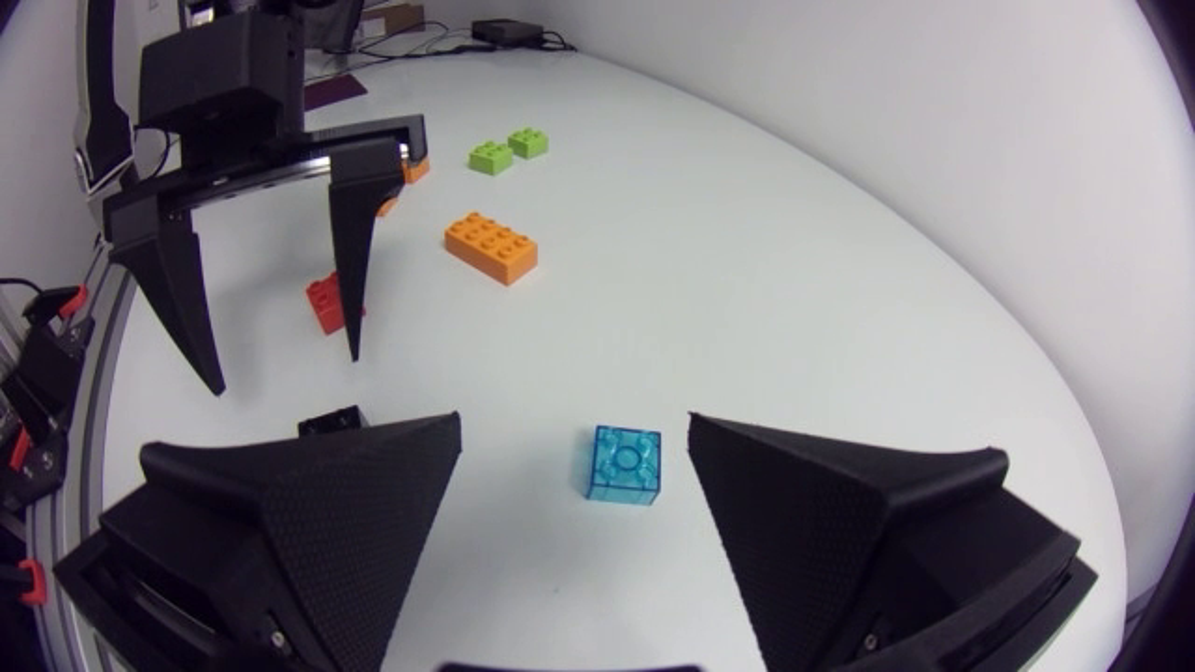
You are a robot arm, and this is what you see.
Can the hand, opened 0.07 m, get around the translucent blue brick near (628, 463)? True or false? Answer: True
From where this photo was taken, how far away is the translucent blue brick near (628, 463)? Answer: 7.2 in
